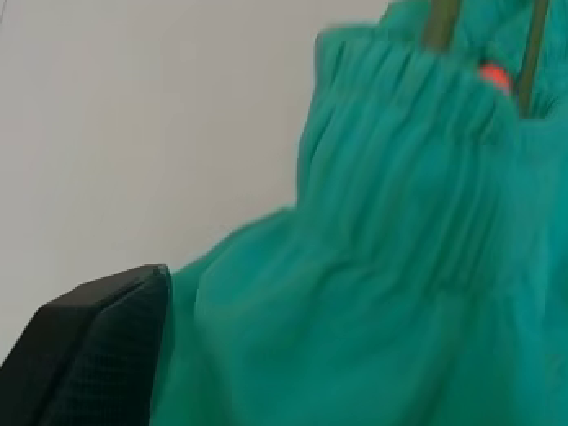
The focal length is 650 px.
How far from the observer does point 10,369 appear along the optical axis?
7.0 cm

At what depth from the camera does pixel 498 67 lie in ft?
0.721

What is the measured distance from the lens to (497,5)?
0.238 meters

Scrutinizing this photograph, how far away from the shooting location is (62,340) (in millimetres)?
73

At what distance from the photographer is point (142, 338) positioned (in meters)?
0.092

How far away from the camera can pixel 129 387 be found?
0.282 ft
